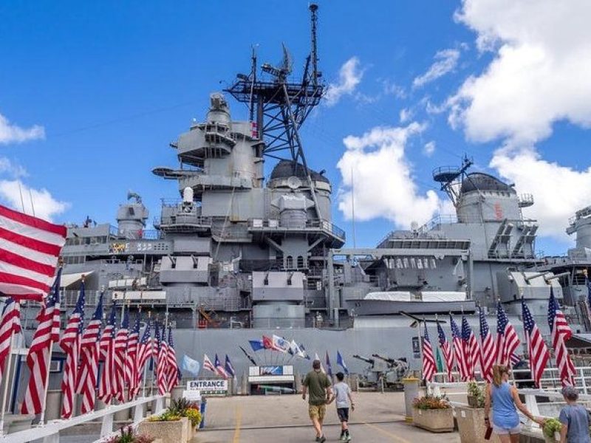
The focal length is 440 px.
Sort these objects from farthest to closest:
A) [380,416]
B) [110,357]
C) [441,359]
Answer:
[441,359]
[380,416]
[110,357]

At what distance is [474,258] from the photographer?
3500 centimetres

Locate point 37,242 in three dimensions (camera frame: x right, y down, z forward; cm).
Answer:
(-325, 26, 552)

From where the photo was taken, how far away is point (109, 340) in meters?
8.89

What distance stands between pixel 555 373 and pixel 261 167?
26646 millimetres

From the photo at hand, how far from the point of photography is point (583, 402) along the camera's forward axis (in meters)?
12.0

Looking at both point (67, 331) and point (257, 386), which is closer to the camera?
point (67, 331)

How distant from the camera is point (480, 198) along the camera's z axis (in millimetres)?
39125

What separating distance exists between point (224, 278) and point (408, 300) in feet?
40.3

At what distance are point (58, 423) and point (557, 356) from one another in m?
9.59

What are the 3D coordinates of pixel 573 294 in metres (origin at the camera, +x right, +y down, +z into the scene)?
(22.04, 5.83, 34.75)

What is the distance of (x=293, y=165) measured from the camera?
38938 millimetres

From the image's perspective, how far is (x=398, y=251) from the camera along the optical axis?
30422 mm

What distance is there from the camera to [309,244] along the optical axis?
109 ft

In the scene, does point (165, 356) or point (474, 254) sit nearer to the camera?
point (165, 356)

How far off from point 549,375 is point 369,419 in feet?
40.8

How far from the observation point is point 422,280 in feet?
103

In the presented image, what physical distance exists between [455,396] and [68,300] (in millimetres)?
24152

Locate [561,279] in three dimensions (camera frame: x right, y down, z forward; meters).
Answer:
(22.79, 4.96, 37.53)

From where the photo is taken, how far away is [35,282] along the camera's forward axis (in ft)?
17.5

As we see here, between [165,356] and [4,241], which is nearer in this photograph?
[4,241]

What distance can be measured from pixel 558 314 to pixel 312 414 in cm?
610

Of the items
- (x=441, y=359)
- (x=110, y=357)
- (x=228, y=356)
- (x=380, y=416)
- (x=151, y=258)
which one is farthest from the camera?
(x=151, y=258)
